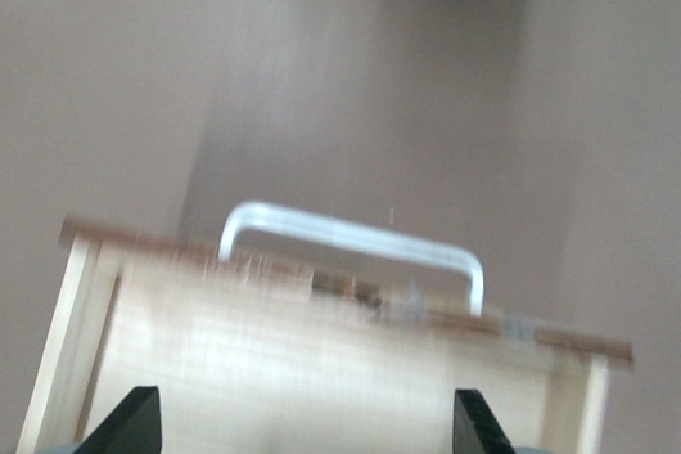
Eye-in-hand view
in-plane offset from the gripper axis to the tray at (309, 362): 0.8cm to the left and 3.6cm down
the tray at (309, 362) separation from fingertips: 15.2cm
